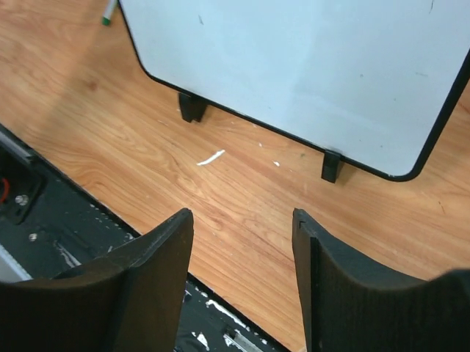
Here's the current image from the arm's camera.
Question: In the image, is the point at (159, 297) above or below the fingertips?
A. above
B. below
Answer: B

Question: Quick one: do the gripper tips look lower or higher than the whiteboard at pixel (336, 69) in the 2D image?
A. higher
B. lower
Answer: B

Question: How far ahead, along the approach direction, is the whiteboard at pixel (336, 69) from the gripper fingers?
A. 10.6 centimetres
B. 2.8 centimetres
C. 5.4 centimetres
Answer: A

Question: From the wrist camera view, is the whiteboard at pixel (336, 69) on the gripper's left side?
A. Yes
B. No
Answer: B

